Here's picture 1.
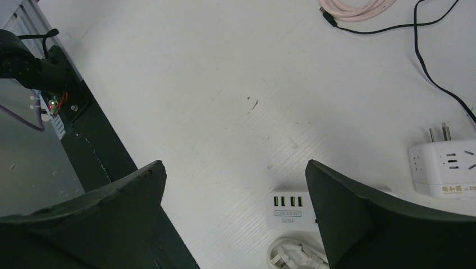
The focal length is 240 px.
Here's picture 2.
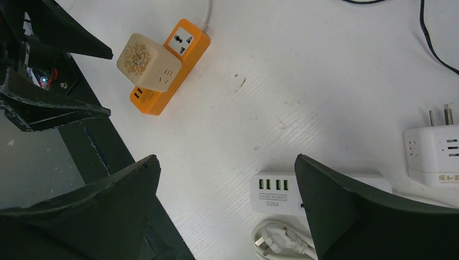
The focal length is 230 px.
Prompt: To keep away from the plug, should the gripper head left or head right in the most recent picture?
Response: right

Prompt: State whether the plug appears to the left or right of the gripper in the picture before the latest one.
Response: right

